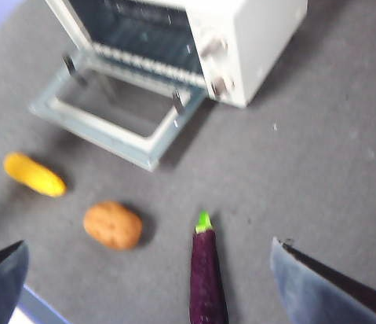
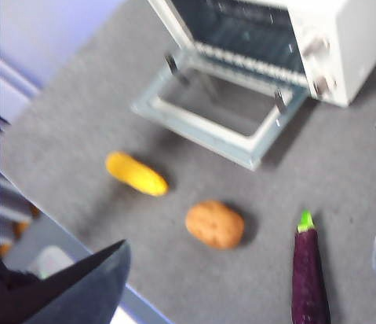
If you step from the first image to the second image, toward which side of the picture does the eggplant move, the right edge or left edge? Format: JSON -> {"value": "right edge"}
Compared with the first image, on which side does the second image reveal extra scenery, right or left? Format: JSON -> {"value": "left"}
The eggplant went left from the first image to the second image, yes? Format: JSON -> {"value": "no"}
